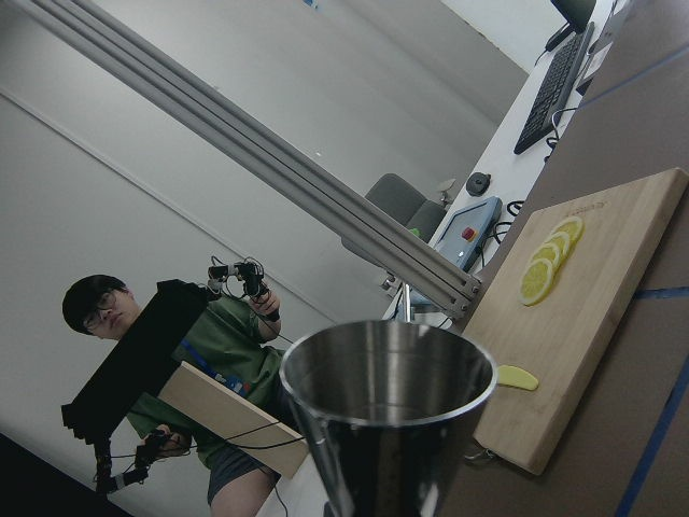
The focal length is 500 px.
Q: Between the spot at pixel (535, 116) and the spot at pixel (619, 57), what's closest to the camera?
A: the spot at pixel (619, 57)
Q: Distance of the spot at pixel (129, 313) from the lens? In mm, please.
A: 1766 millimetres
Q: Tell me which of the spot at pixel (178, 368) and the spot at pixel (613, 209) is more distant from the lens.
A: the spot at pixel (178, 368)
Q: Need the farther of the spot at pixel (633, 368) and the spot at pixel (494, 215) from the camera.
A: the spot at pixel (494, 215)
